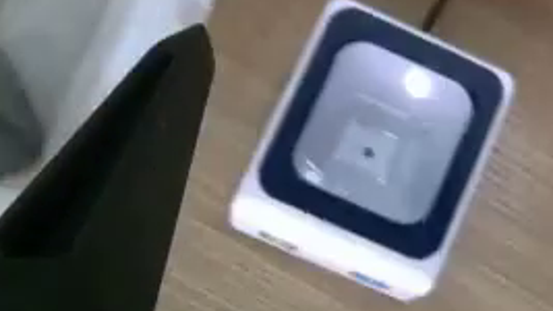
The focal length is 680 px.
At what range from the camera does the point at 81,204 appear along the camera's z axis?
90 millimetres

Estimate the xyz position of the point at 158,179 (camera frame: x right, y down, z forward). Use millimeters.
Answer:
(-17, 3, 106)

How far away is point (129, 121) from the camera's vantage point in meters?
0.102

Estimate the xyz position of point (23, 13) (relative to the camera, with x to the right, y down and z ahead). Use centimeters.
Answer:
(-11.8, -6.9, 34.8)

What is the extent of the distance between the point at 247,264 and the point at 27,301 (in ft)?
0.875

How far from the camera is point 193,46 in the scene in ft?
0.387

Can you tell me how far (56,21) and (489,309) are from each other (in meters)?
0.255

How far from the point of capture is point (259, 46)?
360 millimetres

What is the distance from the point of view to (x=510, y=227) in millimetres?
347

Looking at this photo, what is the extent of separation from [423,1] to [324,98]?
0.369 feet

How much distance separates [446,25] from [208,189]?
0.154 metres

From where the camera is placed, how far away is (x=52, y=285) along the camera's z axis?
8.0 centimetres

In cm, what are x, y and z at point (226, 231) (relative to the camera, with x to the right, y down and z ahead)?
(-2.2, 3.5, 34.4)

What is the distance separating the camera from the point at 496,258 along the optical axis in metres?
0.345

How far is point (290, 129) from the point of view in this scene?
0.296 meters

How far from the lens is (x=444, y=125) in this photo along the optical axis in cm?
29.1
